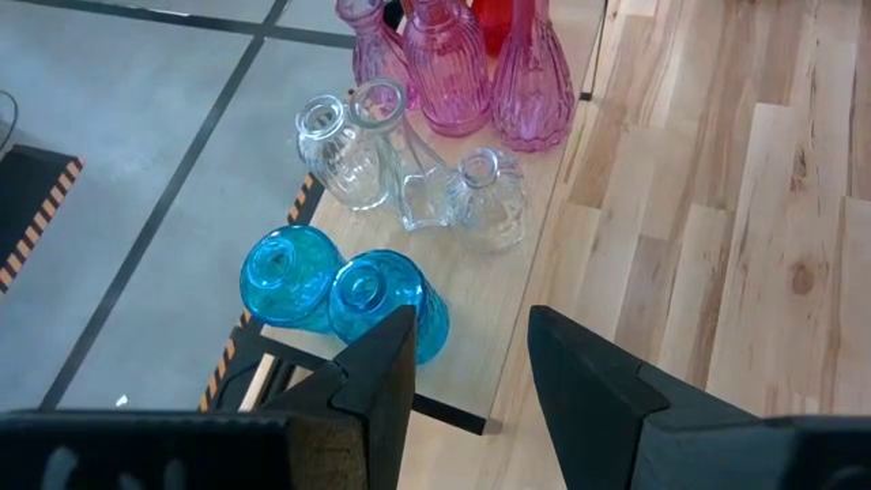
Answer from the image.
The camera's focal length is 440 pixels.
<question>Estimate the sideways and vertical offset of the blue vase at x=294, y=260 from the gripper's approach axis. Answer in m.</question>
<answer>0.101 m left, 0.046 m down</answer>
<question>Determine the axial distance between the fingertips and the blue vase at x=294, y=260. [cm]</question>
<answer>about 16.1 cm</answer>
